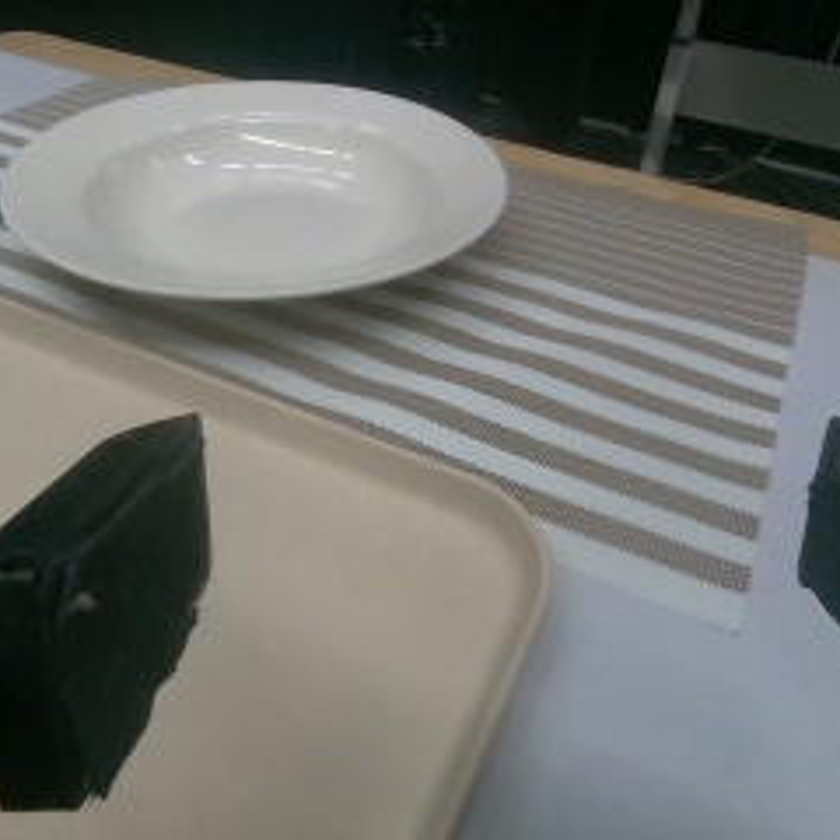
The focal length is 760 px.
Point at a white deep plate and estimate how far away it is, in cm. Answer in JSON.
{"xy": [236, 190], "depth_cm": 37.3}
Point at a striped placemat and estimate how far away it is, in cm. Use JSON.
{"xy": [568, 362], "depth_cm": 29.6}
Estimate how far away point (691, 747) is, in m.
0.184
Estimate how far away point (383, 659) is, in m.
0.195
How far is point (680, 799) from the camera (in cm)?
17.5
